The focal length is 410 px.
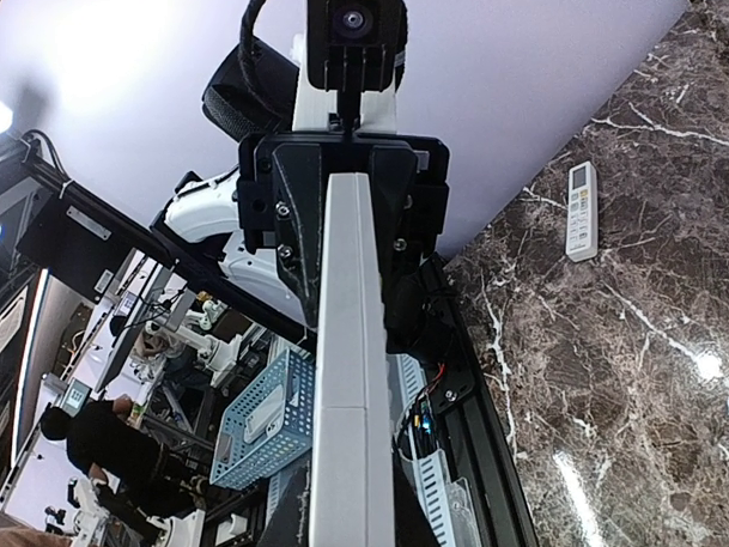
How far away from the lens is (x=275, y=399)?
80.3 centimetres

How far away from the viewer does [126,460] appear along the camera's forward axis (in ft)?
6.872

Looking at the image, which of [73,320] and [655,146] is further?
[73,320]

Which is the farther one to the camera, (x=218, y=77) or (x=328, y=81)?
(x=218, y=77)

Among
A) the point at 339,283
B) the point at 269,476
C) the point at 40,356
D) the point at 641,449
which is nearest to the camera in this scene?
the point at 339,283

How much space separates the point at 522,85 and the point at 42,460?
3.511 metres

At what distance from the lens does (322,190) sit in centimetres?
15.4

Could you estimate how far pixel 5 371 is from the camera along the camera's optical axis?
3.684 m

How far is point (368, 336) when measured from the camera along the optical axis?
9.2 centimetres

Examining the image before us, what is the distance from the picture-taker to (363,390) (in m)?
0.081

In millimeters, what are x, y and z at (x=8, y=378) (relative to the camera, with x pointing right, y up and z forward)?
(-4558, -1364, 3756)

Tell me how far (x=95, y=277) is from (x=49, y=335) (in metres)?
5.372

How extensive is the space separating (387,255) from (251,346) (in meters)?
1.153

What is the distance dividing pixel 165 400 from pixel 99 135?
335.3 centimetres

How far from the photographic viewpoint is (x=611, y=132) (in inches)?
19.46

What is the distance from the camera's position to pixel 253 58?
21.3 centimetres

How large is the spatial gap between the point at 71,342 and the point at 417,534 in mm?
6486

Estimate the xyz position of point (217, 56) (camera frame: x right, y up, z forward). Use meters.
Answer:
(-0.211, 0.316, 0.512)

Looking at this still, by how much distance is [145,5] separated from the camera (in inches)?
17.88

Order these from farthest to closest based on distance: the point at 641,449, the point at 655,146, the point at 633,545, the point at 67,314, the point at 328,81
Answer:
the point at 67,314 → the point at 655,146 → the point at 641,449 → the point at 633,545 → the point at 328,81

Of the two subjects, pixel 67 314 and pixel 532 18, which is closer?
pixel 532 18

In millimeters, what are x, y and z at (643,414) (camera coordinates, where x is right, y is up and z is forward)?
(243, -121, 285)

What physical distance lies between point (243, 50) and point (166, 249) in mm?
543
